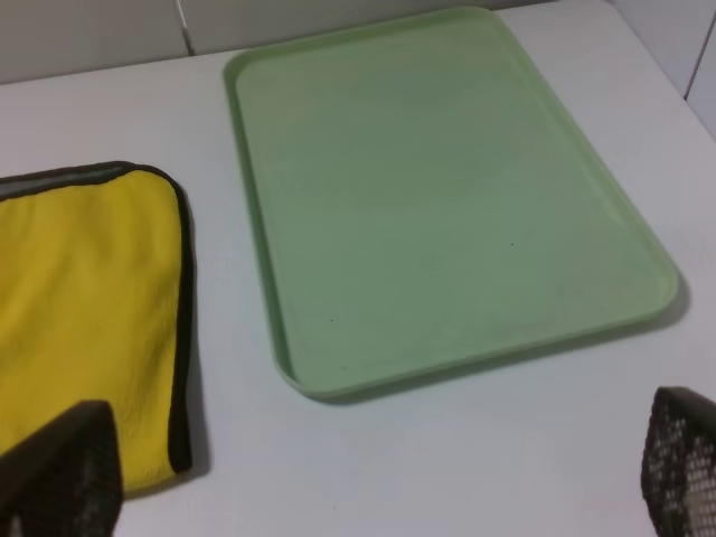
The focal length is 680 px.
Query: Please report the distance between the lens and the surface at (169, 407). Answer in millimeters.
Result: ~410 mm
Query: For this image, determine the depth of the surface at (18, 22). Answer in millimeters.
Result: ~598 mm
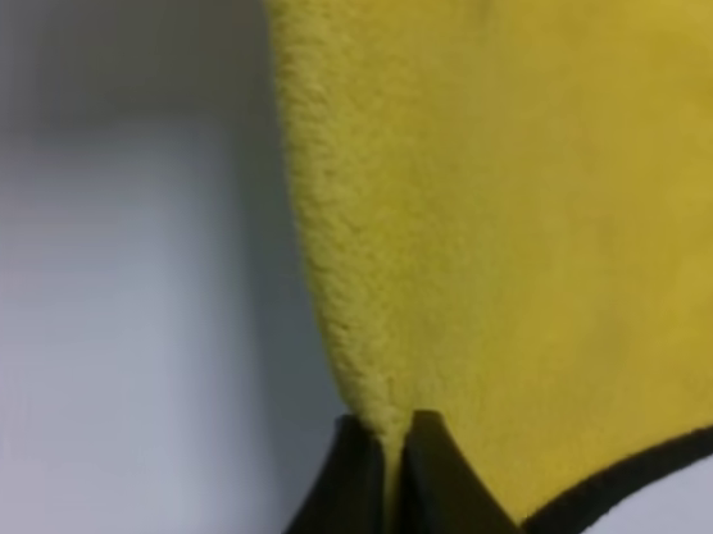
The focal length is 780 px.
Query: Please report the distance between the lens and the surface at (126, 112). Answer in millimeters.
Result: ~218 mm
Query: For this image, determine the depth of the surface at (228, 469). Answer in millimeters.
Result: ~240 mm
